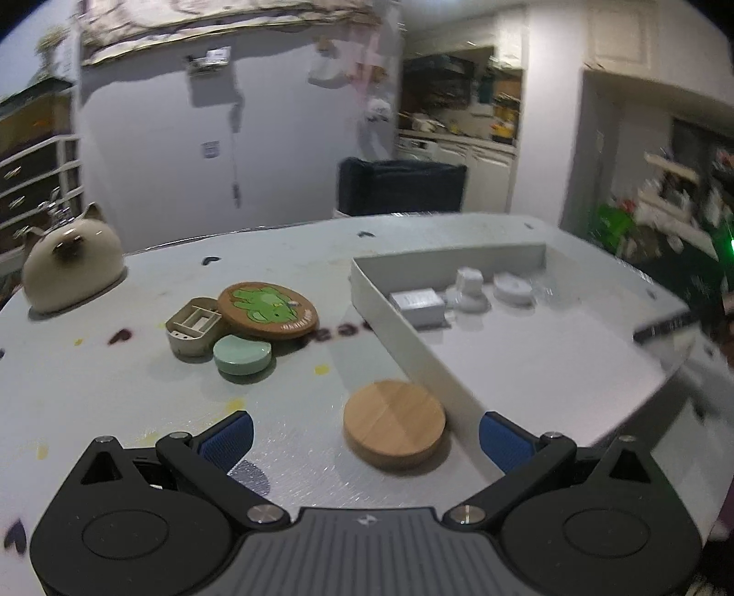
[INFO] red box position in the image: can't see any red box
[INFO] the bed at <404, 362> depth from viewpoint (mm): not visible
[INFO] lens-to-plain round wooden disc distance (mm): 212
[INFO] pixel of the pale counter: <114, 390>
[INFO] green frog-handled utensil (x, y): not found
